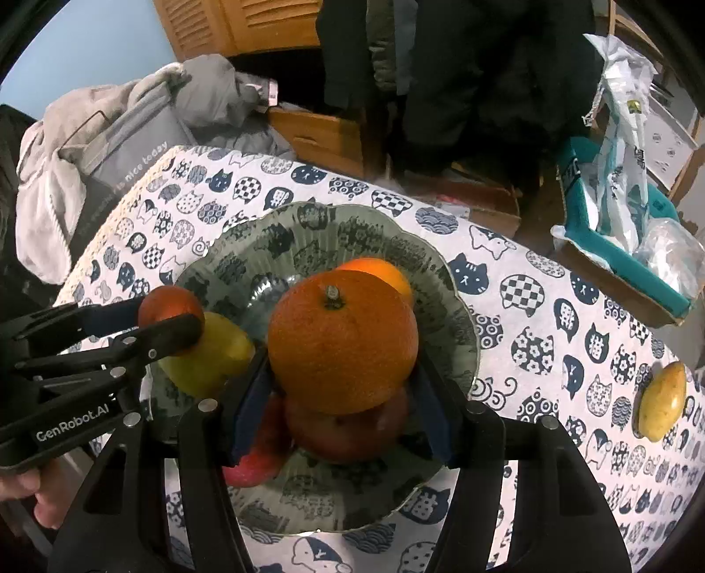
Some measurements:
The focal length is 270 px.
<question>Tell me which of the point at x=320, y=345 and the point at x=288, y=205 is more distant from the lens. Reply in plain English.</question>
<answer>Comparing how far the point at x=320, y=345 and the point at x=288, y=205 are from the camera, the farther is the point at x=288, y=205.</answer>
<question>distance from camera to the point at x=124, y=326? Reply in plain English.</question>
<answer>The z-distance from the camera to the point at x=124, y=326 is 13.4 cm.</answer>
<question>Depth reading at the point at x=187, y=182? Reply in plain English.</question>
<answer>Judging by eye, the point at x=187, y=182 is 33.0 cm from the camera.</answer>
<question>Camera-to-point at x=410, y=192 range? Reply in plain English.</question>
<answer>The point at x=410, y=192 is at a depth of 63.1 cm.</answer>
